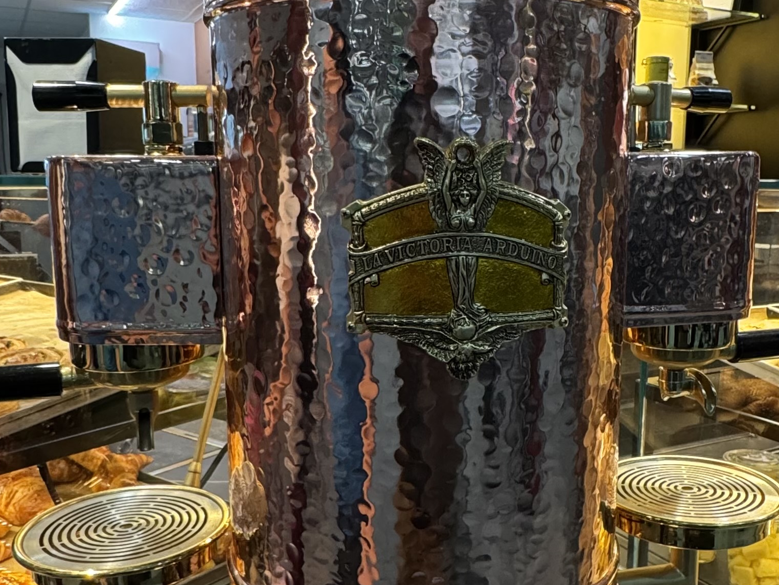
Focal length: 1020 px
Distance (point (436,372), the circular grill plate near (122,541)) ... 11.3 inches
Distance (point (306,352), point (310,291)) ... 1.4 inches
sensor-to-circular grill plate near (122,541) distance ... 27.4 inches
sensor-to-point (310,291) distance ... 22.4 inches
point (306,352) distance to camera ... 22.7 inches
